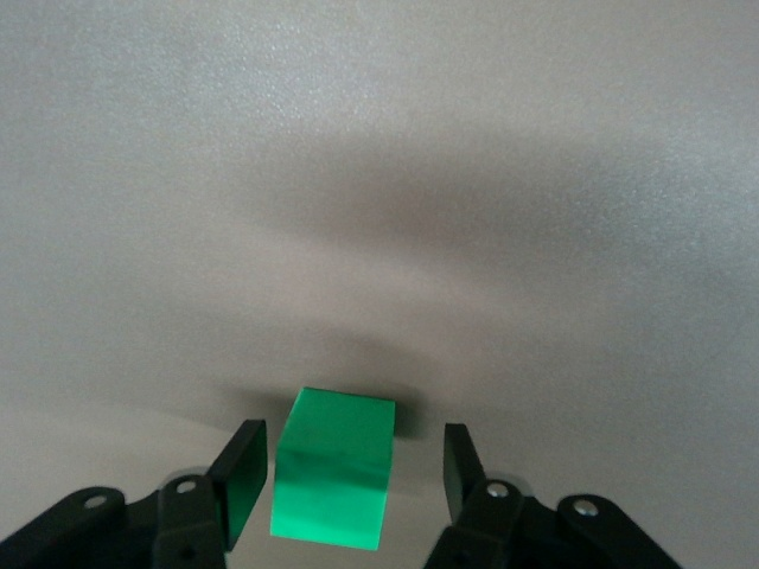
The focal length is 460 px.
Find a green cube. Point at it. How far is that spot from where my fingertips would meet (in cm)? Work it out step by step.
Where the fingertips would meet: at (354, 463), depth ≈ 16.4 cm
Green cube: at (335, 468), depth ≈ 12.6 cm
Ahead = object depth − fingertip depth = 12.6 − 16.4 = -3.8 cm
Right of the fingertips ≈ -0.3 cm
Down from the fingertips ≈ -1.3 cm
Total distance = √(ahead² + right² + down²) = √((-3.8)² + (-0.3)² + (-1.3)²) = 4.0 cm
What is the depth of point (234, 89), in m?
0.128
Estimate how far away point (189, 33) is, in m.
0.127
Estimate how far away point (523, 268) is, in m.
0.137
